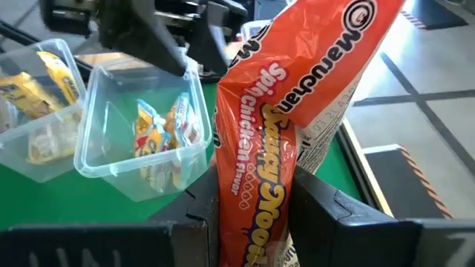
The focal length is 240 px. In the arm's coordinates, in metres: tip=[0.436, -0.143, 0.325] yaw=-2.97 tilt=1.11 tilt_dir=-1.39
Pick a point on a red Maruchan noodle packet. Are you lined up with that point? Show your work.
Red Maruchan noodle packet: at (287, 84)
Going straight down, the gripper lands at: (259, 173)
Gap right in the picture: about 0.008 m
Gap up in the picture: about 0.004 m
Picture right, in the arm's axes = (cos(yaw), sin(yaw)) = (cos(-2.97), sin(-2.97)) = (-0.985, -0.171)
Picture up, in the arm's axes = (-sin(yaw), cos(yaw)) = (0.171, -0.985)
Move = gap right * picture right + gap up * picture up = 0.008 * (-0.985, -0.171) + 0.004 * (0.171, -0.985) = (-0.007, -0.005) m
New position = tip + move = (0.436, -0.143) + (-0.007, -0.005) = (0.429, -0.148) m
Length of the move = sqrt((-0.007)^2 + (-0.005)^2) = 0.009 m
Lined up (within 0.02 m)? 0.009 < 0.02, so yes
